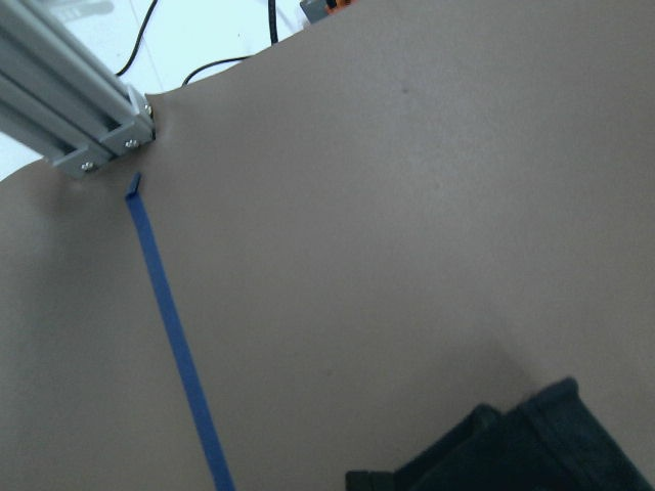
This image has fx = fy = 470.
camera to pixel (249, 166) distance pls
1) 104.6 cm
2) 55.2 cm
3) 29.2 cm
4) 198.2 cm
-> 3)
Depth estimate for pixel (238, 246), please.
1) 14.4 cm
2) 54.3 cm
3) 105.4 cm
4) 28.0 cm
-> 4)
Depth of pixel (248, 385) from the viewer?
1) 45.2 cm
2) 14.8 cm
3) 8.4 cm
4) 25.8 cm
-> 4)
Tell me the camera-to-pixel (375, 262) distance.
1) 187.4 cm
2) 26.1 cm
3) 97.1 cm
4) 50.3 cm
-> 2)
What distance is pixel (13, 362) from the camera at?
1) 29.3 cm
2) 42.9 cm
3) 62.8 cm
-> 1)
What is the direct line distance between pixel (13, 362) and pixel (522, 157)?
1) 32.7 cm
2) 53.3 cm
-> 1)
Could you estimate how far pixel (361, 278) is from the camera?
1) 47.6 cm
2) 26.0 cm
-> 2)
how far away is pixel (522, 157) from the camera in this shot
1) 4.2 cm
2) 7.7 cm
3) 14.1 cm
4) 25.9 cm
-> 4)
